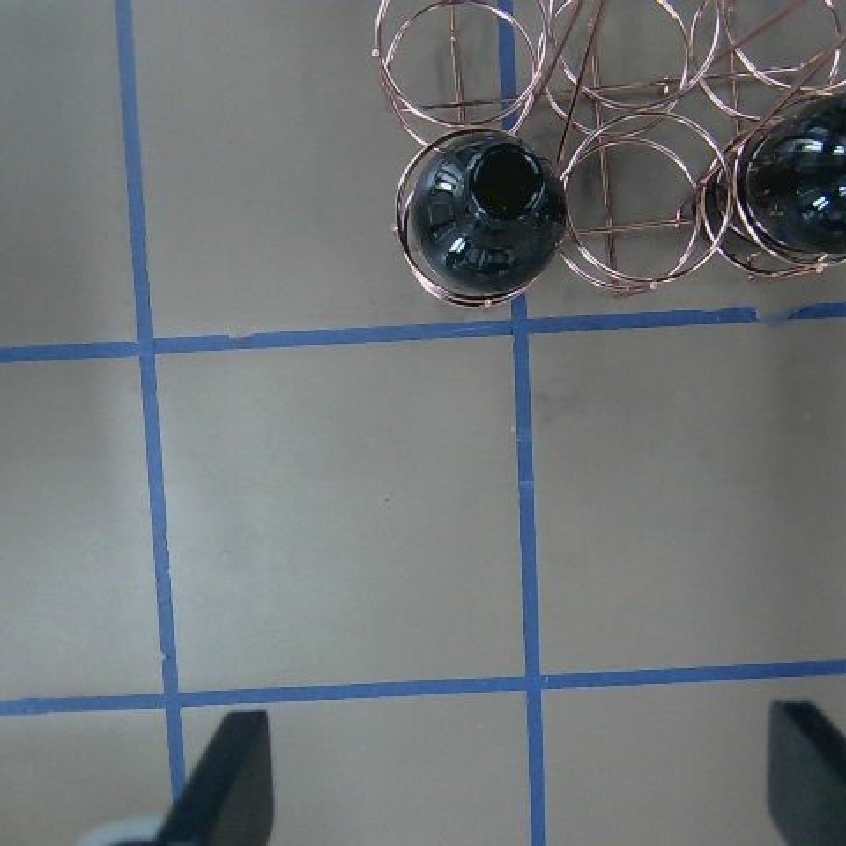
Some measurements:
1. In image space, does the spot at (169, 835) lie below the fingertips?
yes
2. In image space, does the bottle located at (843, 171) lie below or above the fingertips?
above
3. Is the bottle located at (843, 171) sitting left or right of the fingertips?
right
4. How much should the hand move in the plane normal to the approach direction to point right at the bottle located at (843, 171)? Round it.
right: 15 cm; up: 15 cm
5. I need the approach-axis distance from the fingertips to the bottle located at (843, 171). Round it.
20 cm
